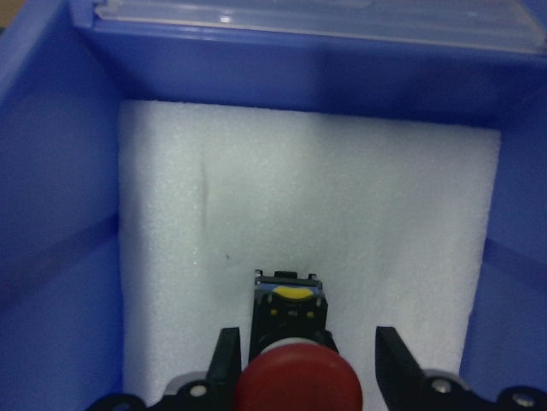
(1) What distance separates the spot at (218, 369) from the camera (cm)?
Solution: Around 12.3 centimetres
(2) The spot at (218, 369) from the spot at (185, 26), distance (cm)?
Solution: Around 11.2 centimetres
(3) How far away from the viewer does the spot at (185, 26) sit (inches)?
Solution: Around 5.2 inches
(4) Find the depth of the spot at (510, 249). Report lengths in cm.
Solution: Around 16.8 centimetres
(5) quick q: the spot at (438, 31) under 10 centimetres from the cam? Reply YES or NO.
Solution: NO
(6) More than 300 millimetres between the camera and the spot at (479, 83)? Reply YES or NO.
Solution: NO
